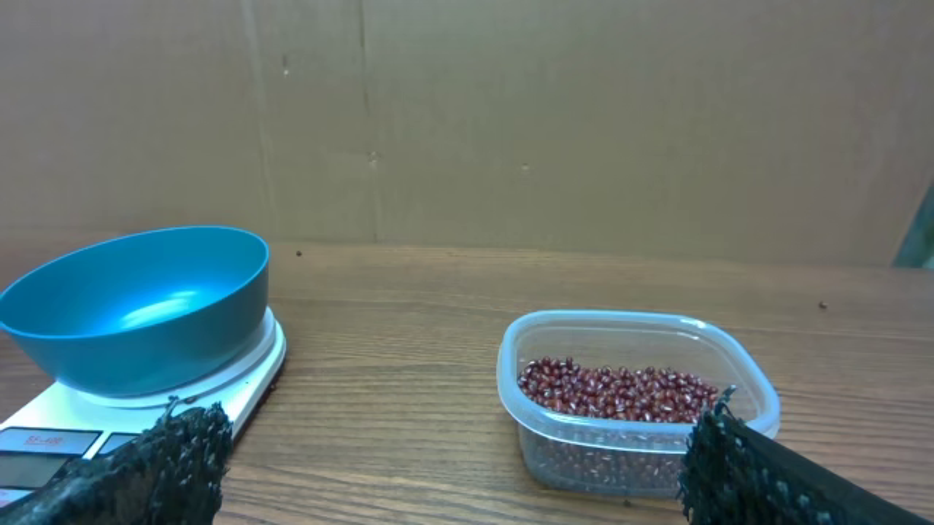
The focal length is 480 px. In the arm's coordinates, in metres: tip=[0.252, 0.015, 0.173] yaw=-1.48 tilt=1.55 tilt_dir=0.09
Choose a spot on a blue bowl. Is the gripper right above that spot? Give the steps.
Blue bowl: at (127, 304)
Spot straight below the gripper: below the picture
Gap right in the picture ≈ -0.279 m
Gap up in the picture ≈ 0.263 m
Picture right, in the arm's axes = (cos(yaw), sin(yaw)) = (cos(-1.48), sin(-1.48)) = (0.091, -0.996)
Picture up, in the arm's axes = (-sin(yaw), cos(yaw)) = (0.996, 0.091)
Move = gap right × picture right + gap up × picture up = -0.279 × (0.091, -0.996) + 0.263 × (0.996, 0.091) = (0.237, 0.302) m
New position = tip + move = (0.252, 0.015) + (0.237, 0.302) = (0.489, 0.317) m
Length of the move = √(0.237² + 0.302²) = 0.384 m
Lined up (within 0.02 m)? 0.384 ≥ 0.02, so no
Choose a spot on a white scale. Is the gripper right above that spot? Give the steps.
White scale: at (73, 425)
Spot straight below the gripper: below the picture
Gap right in the picture ≈ -0.258 m
Gap up in the picture ≈ 0.161 m
Picture right, in the arm's axes = (cos(yaw), sin(yaw)) = (cos(-1.48), sin(-1.48)) = (0.091, -0.996)
Picture up, in the arm's axes = (-sin(yaw), cos(yaw)) = (0.996, 0.091)
Move = gap right × picture right + gap up × picture up = -0.258 × (0.091, -0.996) + 0.161 × (0.996, 0.091) = (0.137, 0.272) m
New position = tip + move = (0.252, 0.015) + (0.137, 0.272) = (0.389, 0.287) m
Length of the move = √(0.137² + 0.272²) = 0.305 m
Lined up (within 0.02 m)? 0.305 ≥ 0.02, so no
